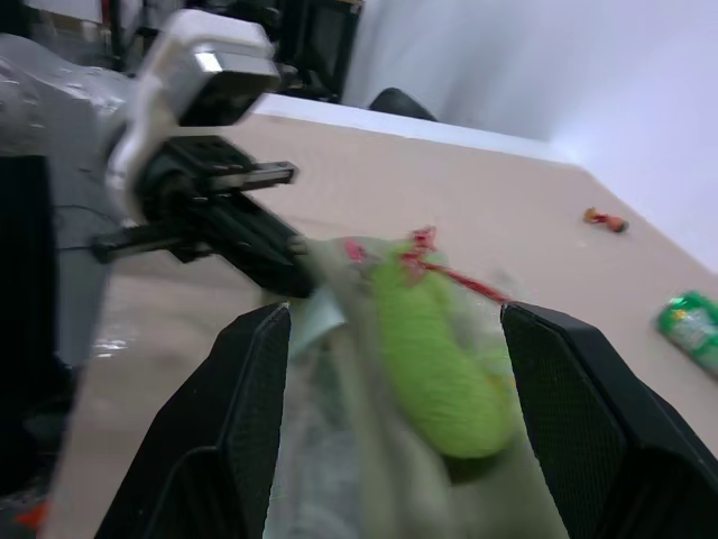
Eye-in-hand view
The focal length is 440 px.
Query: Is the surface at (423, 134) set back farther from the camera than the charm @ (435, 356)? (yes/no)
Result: yes
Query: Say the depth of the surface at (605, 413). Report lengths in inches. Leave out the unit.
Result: 2.5
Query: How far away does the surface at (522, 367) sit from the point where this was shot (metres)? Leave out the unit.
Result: 0.095
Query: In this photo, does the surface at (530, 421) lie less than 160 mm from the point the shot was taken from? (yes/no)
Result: yes
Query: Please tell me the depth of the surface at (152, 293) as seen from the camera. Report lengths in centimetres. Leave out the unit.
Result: 33.6
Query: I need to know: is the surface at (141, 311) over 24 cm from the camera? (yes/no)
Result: yes
